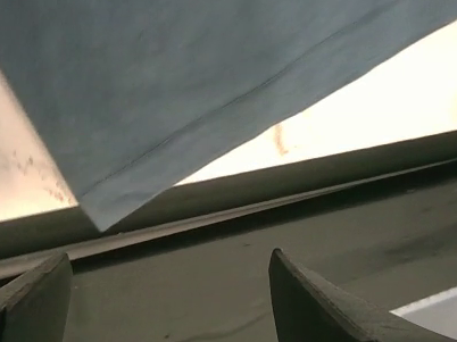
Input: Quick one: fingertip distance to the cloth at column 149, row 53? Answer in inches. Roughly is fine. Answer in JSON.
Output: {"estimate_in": 3}
